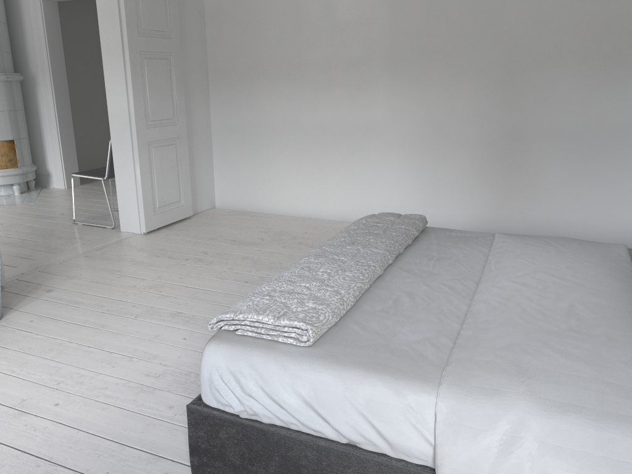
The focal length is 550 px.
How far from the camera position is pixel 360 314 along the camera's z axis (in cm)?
175

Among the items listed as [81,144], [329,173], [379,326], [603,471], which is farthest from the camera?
[81,144]

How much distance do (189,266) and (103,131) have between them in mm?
5139

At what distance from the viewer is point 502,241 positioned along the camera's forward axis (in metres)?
2.42

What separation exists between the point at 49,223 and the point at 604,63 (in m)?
4.82

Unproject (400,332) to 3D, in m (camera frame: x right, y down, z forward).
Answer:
(0.25, 0.29, 1.63)

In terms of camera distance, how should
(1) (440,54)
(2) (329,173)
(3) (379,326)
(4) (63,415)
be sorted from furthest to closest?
(2) (329,173) > (1) (440,54) > (4) (63,415) > (3) (379,326)

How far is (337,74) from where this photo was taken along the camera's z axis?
4788mm

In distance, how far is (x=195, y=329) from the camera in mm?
2901

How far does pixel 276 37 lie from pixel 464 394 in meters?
4.25

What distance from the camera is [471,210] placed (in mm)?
4617

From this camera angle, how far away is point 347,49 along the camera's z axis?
4.69 metres

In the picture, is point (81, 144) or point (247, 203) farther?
point (81, 144)

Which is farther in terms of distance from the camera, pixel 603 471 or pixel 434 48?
pixel 434 48

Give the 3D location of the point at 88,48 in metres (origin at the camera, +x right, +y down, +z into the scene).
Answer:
(-3.21, -2.64, 7.73)

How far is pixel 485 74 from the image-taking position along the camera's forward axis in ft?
14.1

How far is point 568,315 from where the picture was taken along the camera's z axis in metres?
1.60

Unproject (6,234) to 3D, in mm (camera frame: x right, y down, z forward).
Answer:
(-2654, -7, 4693)

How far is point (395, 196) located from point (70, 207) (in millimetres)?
3343

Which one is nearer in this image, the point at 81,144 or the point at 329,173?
the point at 329,173

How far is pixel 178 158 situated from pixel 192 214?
0.57 metres

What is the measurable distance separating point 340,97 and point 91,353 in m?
3.11

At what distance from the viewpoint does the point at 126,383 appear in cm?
238
